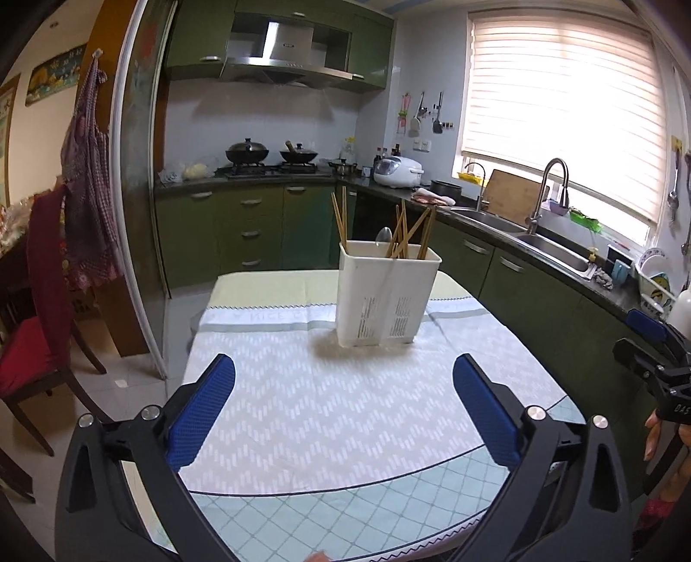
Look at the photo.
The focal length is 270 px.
Edge to edge, the white holder at (387, 298) spans 14.1 cm.
The distance of the white holder at (387, 298) from the table at (346, 510) is about 28.6 cm.
The distance from the pale cloth at (337, 411) to the spoon at (383, 236) is 26.2 cm.
Out of the spoon at (383, 236) and the table at (346, 510), the one further from the camera is the spoon.
Depth-wise, of the pale cloth at (337, 411) and the white holder at (387, 298), the nearer is the pale cloth.
